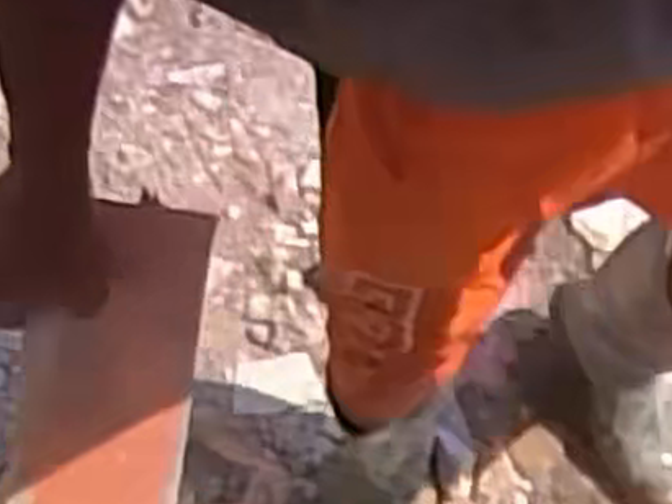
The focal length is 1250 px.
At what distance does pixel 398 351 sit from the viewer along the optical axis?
84.1 centimetres

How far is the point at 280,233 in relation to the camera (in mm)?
1460

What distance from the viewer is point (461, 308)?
860mm

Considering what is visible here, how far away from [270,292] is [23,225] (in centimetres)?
73.1

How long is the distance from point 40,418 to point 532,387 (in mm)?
702

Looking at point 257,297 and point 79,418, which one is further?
point 257,297

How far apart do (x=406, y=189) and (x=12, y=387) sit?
0.802 meters

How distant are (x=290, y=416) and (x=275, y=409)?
0.018 metres

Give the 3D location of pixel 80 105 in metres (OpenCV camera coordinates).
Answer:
(-0.135, -0.077, 0.654)

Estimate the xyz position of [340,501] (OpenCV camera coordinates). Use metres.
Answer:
(0.005, 0.265, 1.329)

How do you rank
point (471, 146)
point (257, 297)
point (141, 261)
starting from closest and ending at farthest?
1. point (471, 146)
2. point (141, 261)
3. point (257, 297)

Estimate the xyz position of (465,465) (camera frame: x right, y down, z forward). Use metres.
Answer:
(0.138, 0.228, 1.346)

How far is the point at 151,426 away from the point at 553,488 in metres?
0.659

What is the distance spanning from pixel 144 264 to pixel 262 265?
651 millimetres

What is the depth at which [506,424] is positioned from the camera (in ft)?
4.489

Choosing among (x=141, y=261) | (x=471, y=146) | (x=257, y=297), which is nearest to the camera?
(x=471, y=146)

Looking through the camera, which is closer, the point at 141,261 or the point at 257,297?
the point at 141,261

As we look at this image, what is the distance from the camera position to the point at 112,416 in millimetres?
811

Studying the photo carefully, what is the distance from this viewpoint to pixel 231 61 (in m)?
1.534

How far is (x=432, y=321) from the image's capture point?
2.751 feet

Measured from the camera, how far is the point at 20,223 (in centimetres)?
70.5

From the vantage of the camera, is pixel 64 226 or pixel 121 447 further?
pixel 121 447

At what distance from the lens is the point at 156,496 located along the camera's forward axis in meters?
0.823
